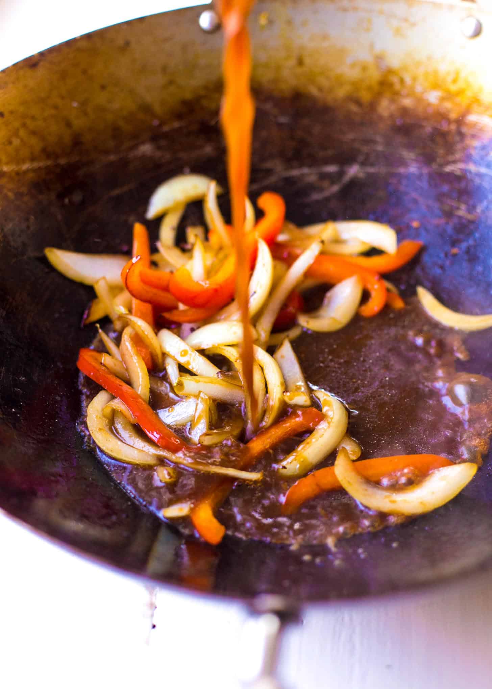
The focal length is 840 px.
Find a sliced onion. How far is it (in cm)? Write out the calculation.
Position in the image: (177, 459)
Opposite edges: (115, 430), (260, 479)
Size in pixels = √((260 - 115)² + (479 - 430)²) = 153 px
Real size ≈ 7.3 cm
Depth = focal length · real size / size in pixels = 840 · 7.3 / 153 = 40.1 cm
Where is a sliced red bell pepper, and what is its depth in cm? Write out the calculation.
Position in the image: (363, 468)
Opposite edges: (286, 495), (444, 457)
Size in pixels = √((444 - 286)² + (495 - 457)²) = 163 px
Real size ≈ 7.6 cm
Depth = focal length · real size / size in pixels = 840 · 7.6 / 163 = 39.2 cm
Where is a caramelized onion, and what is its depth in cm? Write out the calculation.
Position in the image: (404, 496)
Opposite edges: (341, 483), (461, 489)
Size in pixels = √((461 - 341)² + (489 - 483)²) = 120 px
Real size ≈ 5.4 cm
Depth = focal length · real size / size in pixels = 840 · 5.4 / 120 = 37.8 cm
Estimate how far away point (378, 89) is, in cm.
49.6
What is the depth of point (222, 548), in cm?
37.4
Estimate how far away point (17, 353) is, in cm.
42.3
